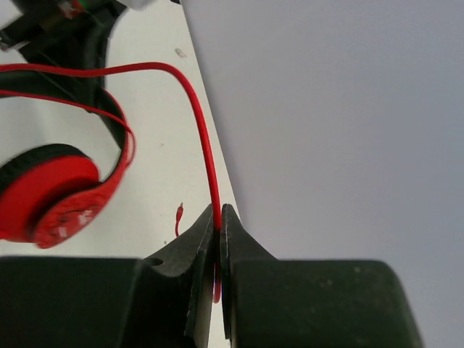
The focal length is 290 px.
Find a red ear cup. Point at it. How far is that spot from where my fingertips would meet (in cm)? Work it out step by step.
Where the fingertips would meet: at (220, 210), depth ≈ 14.9 cm
Red ear cup: at (47, 173), depth ≈ 20.4 cm
Forward = object depth - fingertip depth = 20.4 - 14.9 = 5.5 cm
Right of the fingertips ≈ -12.8 cm
Down from the fingertips ≈ -2.0 cm
Total distance = √(forward² + right² + down²) = √(5.5² + (-12.8)² + (-2.0)²) = 14.1 cm
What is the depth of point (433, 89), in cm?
41.9
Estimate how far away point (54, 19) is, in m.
0.230
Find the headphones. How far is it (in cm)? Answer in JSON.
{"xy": [54, 192], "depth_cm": 20.7}
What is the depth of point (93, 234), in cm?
48.0
